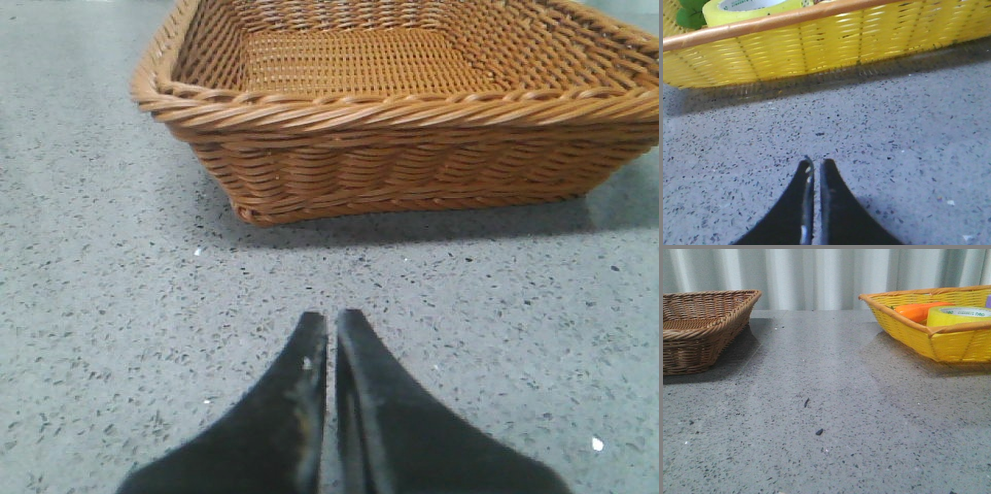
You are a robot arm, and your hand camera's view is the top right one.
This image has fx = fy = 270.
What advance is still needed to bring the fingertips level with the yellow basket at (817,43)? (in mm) 113
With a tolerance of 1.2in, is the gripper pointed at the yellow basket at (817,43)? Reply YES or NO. NO.
